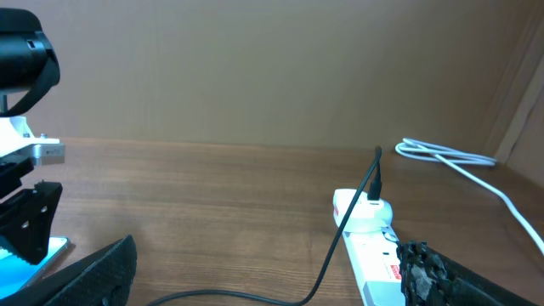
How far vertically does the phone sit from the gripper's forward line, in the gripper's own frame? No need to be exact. Down: 17 cm.
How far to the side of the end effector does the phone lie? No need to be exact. Left: 26 cm.
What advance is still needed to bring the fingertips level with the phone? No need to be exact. 14 cm.
